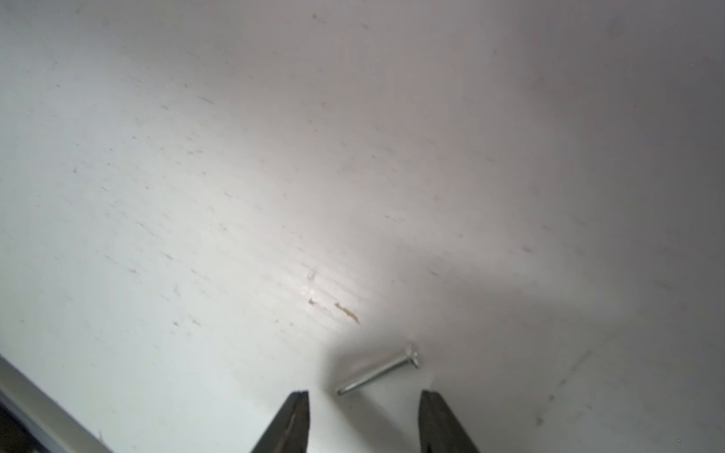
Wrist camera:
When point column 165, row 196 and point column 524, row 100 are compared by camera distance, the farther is point column 165, row 196.
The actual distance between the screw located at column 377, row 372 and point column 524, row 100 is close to 0.09 m.
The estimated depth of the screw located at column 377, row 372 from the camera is 0.10 m.
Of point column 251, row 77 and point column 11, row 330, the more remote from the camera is point column 11, row 330.
